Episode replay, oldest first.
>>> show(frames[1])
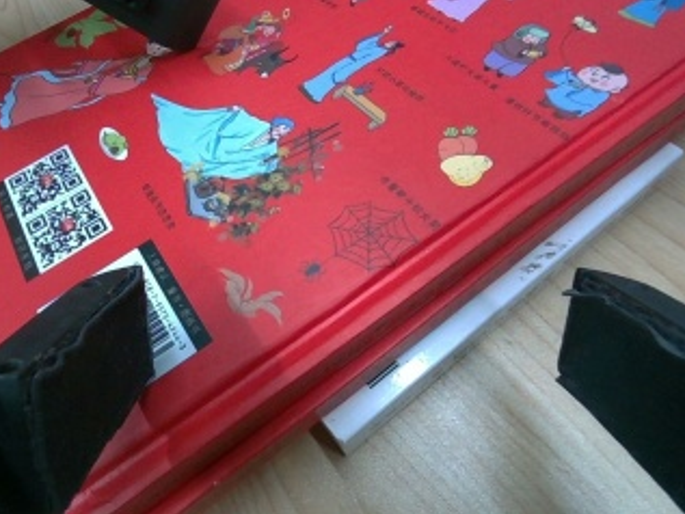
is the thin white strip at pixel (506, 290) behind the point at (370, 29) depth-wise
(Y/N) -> N
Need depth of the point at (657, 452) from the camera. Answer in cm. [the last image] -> roughly 7.1cm
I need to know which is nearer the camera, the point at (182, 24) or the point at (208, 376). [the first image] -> the point at (208, 376)
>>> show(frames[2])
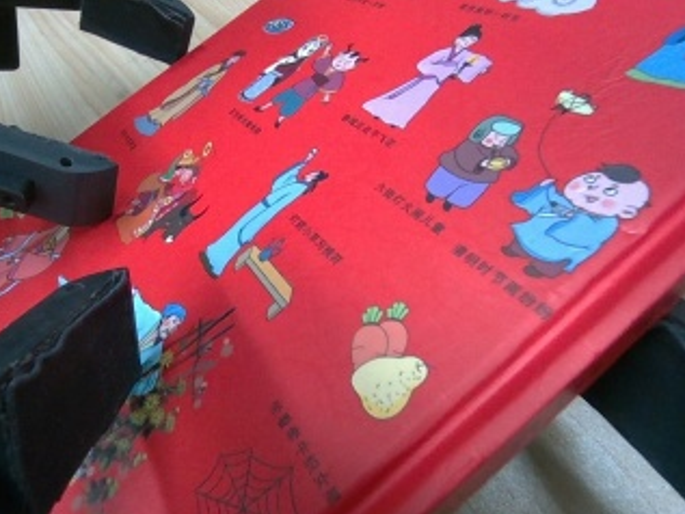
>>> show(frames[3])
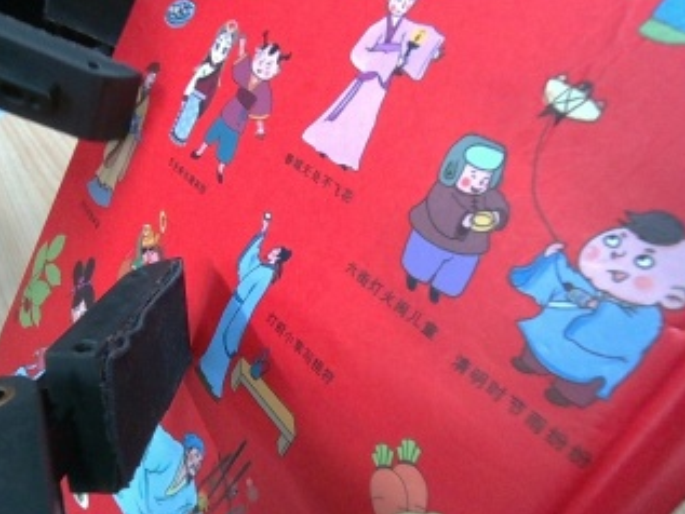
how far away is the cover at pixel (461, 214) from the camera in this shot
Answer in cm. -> roughly 6.3cm
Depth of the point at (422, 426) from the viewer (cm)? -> roughly 6.2cm
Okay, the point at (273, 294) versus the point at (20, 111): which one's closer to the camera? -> the point at (273, 294)
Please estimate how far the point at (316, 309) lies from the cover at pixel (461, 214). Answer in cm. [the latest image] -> roughly 2.7cm
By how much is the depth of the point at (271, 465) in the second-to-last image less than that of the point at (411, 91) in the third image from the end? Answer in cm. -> 5.4cm
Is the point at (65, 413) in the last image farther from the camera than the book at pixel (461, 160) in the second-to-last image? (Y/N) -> N
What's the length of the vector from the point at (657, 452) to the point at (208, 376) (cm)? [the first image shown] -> roughly 7.8cm
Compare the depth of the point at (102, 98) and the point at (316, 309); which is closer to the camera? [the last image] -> the point at (316, 309)
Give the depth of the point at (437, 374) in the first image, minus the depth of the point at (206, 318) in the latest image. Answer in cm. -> 3.6cm
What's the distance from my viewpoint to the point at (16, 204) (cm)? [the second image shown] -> roughly 11.8cm
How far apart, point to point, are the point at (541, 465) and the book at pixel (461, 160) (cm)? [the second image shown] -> roughly 8.5cm
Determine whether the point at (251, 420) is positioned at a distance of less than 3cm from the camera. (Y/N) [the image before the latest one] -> N
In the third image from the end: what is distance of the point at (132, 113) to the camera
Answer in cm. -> roughly 14.1cm
